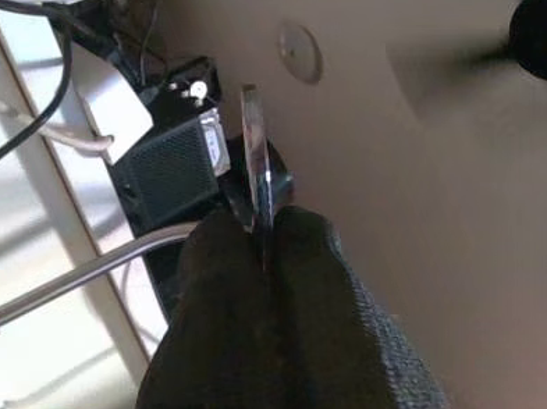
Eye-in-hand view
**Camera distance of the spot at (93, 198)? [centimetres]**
50.1 centimetres

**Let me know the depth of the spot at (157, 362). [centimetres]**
6.6 centimetres

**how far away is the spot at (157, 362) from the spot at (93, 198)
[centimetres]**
46.1 centimetres

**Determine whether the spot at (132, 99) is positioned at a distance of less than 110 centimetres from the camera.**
yes

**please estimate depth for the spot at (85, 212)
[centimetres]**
50.6 centimetres

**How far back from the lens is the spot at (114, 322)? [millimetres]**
644 millimetres

